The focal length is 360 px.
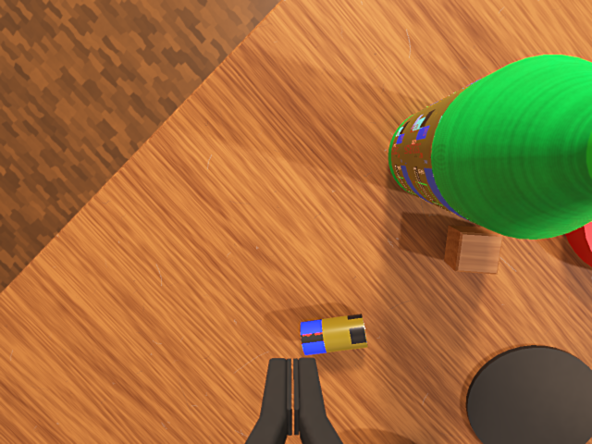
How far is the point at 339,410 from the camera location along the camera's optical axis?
314 millimetres

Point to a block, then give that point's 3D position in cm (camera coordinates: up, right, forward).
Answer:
(473,250), at (-2.0, 12.4, 25.0)

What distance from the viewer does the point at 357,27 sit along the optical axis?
0.847 ft

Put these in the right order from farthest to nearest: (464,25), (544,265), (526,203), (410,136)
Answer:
(544,265) > (464,25) > (410,136) > (526,203)

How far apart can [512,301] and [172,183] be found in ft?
0.943

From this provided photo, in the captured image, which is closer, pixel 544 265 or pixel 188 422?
pixel 544 265

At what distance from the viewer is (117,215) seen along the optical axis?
30.1 cm

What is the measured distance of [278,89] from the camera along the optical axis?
0.889 feet

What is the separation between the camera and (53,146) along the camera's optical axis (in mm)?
1130

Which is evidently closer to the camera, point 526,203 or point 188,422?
point 526,203

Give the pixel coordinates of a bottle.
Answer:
[506,149]

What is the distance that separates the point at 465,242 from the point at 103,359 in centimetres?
32.5

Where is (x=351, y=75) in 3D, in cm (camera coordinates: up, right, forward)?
(10.8, 4.1, 26.4)

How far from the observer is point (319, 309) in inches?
11.77

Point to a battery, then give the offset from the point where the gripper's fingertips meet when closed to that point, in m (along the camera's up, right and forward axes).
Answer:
(333, 334), offset (-0.024, 0.030, 0.125)

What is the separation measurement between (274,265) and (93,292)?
0.164 m

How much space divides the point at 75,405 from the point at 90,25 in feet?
3.639

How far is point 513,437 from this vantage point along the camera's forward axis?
298 mm

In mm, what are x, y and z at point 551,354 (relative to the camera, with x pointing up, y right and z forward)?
(-105, 202, 283)

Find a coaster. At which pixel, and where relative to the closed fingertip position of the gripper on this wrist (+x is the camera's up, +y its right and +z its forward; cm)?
(532,398), offset (-8.1, 19.3, 14.0)

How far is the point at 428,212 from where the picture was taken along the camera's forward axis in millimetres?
276
